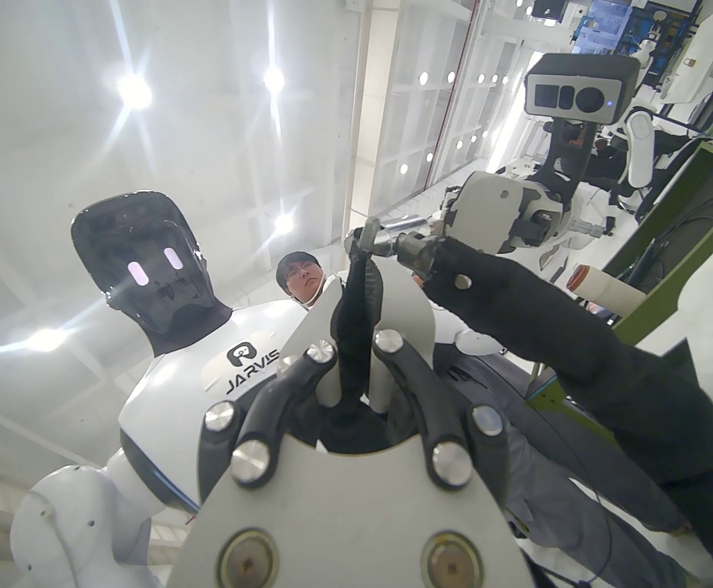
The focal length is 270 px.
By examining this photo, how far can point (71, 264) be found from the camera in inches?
117.18

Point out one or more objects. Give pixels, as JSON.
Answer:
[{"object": "cylinder", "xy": [390, 229]}]

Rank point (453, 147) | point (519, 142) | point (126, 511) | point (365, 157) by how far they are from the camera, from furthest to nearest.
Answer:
1. point (453, 147)
2. point (519, 142)
3. point (365, 157)
4. point (126, 511)

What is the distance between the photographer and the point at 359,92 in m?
4.646

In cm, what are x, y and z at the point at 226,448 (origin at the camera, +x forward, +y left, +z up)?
(6.5, 3.3, -4.1)

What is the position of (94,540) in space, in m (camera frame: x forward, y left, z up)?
(0.243, 0.283, -0.278)

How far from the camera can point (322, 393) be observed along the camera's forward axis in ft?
0.281

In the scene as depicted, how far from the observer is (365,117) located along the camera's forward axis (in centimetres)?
498.9

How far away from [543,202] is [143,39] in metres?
4.193

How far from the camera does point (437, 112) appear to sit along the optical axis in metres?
6.172

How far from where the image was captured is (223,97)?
334.1 centimetres

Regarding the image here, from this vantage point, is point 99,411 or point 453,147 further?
point 453,147

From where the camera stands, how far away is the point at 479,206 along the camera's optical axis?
0.539 ft

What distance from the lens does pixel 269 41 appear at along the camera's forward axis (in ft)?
11.000

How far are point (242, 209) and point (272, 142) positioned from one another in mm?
1148

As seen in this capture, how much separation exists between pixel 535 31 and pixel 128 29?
715.1 cm

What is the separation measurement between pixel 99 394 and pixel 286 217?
4107 mm

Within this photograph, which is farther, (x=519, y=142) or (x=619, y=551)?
(x=519, y=142)
